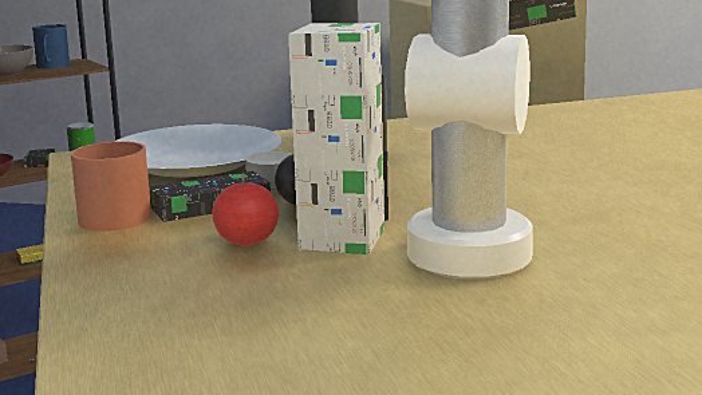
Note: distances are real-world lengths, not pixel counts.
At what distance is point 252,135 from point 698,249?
0.601 metres

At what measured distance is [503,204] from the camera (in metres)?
0.831

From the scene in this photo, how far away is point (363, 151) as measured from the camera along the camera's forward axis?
0.848m

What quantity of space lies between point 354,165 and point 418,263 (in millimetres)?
103

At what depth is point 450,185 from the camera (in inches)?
32.18

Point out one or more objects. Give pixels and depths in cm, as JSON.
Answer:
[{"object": "mug", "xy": [111, 185], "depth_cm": 94.4}, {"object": "plate", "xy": [201, 147], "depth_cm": 126.1}]

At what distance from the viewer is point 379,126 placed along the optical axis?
897 mm

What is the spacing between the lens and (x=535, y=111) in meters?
1.425

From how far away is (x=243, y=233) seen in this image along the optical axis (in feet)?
2.886

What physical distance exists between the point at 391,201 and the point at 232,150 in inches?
11.81

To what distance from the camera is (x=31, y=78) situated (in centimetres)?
237.3

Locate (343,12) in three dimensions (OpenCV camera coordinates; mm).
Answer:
(-9, -236, 1207)

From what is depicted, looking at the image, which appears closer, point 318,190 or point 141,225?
point 318,190

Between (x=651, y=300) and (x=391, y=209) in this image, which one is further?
(x=391, y=209)

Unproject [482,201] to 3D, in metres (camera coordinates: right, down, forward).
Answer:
(0.111, 0.003, 0.817)

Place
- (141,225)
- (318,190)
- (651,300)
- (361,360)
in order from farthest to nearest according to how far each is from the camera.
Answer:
(141,225) → (318,190) → (651,300) → (361,360)

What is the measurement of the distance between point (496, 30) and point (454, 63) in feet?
0.142

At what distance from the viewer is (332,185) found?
0.864 metres
